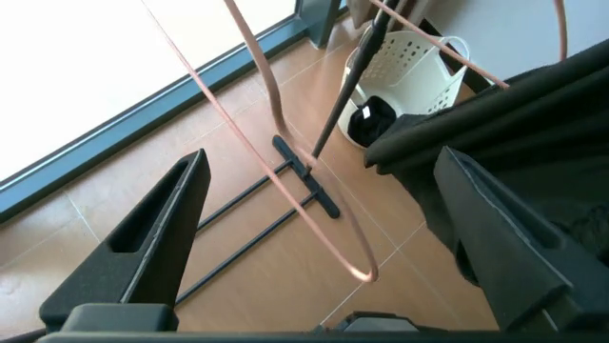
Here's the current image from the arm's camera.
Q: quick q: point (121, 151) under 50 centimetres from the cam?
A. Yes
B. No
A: B
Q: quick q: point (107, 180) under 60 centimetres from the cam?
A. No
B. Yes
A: A
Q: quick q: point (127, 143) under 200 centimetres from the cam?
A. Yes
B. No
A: A
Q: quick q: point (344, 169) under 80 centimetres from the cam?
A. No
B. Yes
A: A
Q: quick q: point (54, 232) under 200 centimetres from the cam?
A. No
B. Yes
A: B
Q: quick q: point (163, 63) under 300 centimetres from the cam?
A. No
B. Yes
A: B
